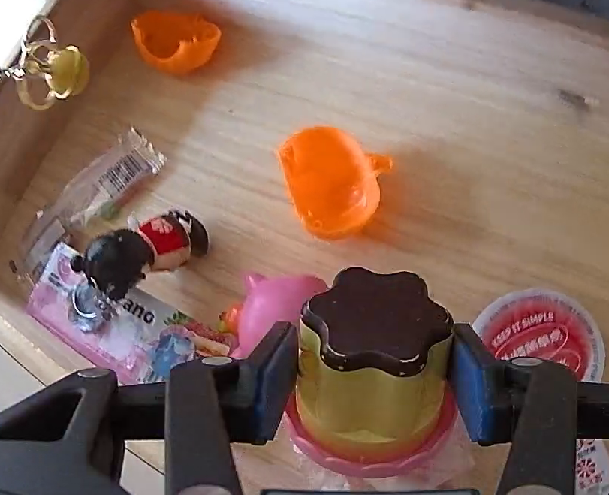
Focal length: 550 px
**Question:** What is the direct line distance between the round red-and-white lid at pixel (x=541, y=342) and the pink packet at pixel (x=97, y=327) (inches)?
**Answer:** Close to 8.1 in.

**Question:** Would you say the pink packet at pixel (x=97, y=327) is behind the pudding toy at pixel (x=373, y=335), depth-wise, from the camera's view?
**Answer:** yes

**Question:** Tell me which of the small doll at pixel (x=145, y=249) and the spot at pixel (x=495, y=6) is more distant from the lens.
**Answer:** The small doll at pixel (x=145, y=249), I'd say.

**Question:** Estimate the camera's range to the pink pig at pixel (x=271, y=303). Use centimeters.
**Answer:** Roughly 23.6 cm.

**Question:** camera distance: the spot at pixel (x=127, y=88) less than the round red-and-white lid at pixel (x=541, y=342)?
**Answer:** no

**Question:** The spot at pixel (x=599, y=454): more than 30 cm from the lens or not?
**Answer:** no

